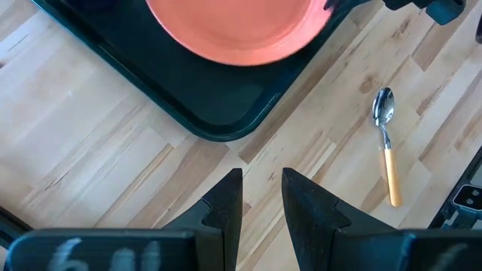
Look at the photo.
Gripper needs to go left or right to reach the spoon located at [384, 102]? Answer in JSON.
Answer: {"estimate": "right"}
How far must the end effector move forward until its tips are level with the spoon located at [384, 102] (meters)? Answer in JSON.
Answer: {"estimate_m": 0.277}
